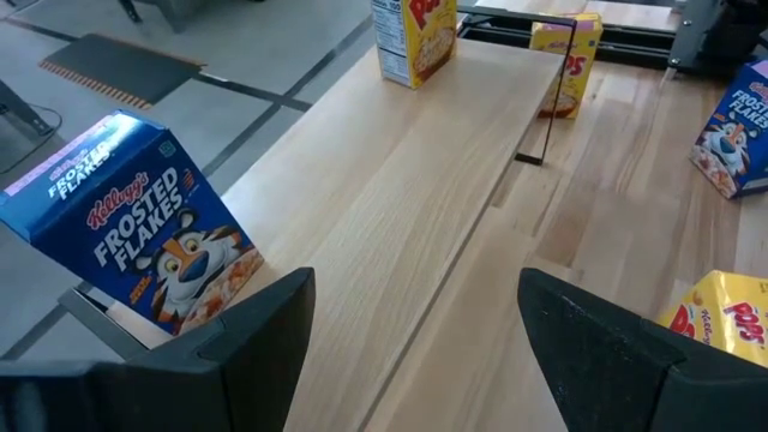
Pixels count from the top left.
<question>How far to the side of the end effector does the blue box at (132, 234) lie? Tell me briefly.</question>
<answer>132 millimeters to the left.</answer>
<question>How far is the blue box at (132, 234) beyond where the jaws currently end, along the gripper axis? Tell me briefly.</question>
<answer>About 74 millimeters.</answer>
